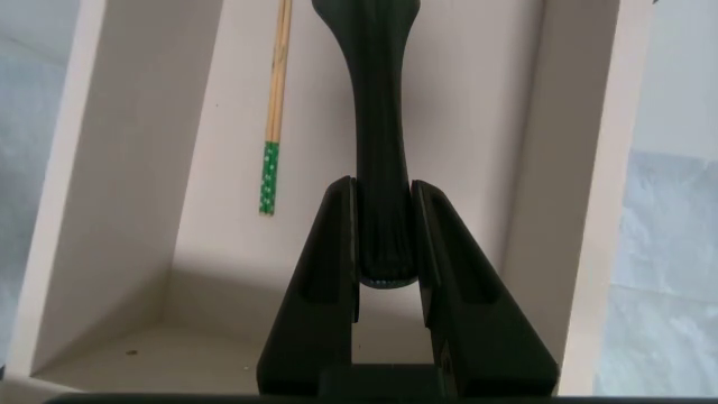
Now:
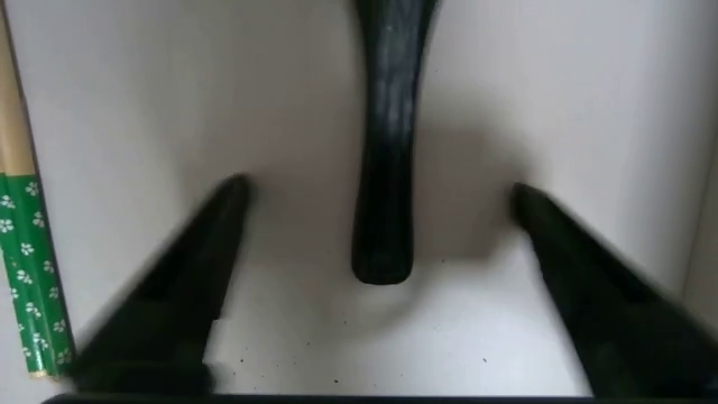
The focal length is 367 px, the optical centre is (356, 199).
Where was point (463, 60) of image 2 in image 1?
[426, 119]
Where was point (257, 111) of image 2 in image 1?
[352, 129]
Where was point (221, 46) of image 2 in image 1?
[344, 107]
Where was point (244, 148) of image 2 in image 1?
[346, 141]
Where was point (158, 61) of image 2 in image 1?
[323, 109]
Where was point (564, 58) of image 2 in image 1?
[462, 122]
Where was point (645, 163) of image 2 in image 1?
[496, 164]
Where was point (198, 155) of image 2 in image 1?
[329, 141]
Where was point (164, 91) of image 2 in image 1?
[323, 119]
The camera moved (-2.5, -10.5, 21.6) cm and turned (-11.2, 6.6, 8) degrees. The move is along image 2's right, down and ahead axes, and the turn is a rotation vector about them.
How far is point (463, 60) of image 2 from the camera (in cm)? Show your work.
Match in image 1: (426, 119)
Lens distortion: small
Corrected for the turn = (426, 119) rotated by (11.2, -6.6, -8) degrees = (369, 35)
Parallax in x = 369 − 463 = -94 px
Pixels from centre = 369 − 356 = 13 px
Depth = (focal length × move right − pixels from centre × move ahead) ÷ parallax = (367 × (-2.5) − 13 × 21.6) ÷ (-94) = (-917.5 − 280.8) ÷ (-94) = -1198.3 ÷ (-94) = 12.7 cm
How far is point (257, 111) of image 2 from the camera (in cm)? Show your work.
Match in image 1: (352, 129)
Lens distortion: small
Corrected for the turn = (352, 129) rotated by (11.2, -6.6, -8) degrees = (292, 54)
Parallax in y = 54 − 111 = -57 px
Pixels from centre = 54 − 199 = -145 px
Depth = (focal length × move down − pixels from centre × move ahead) ÷ parallax = (367 × (-10.5) − (-145) × 21.6) ÷ (-57) = (-3853.5 − (-3132)) ÷ (-57) = -721.5 ÷ (-57) = 12.7 cm
